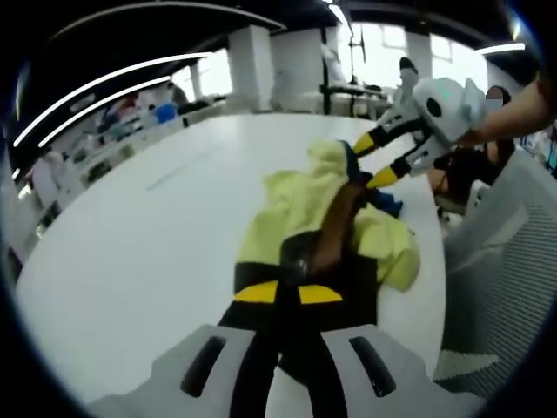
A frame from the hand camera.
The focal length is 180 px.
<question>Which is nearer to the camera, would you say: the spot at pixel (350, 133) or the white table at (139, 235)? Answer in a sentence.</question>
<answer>The white table at (139, 235) is nearer the lens.</answer>
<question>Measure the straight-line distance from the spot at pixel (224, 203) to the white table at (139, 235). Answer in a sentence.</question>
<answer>The distance is about 6 inches.</answer>
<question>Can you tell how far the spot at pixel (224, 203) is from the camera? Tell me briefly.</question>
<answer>Estimated at 11 inches.</answer>
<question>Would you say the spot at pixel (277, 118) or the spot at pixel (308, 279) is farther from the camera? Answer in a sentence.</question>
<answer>The spot at pixel (277, 118) is the more distant one.</answer>
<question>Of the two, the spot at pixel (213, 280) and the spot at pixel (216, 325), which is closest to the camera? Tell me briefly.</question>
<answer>Closer: the spot at pixel (216, 325)</answer>
